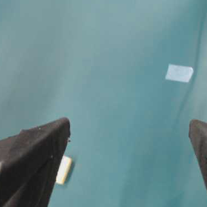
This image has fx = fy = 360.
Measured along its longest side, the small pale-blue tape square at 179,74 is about 2.7 cm.
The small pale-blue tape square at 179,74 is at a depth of 38.0 cm.
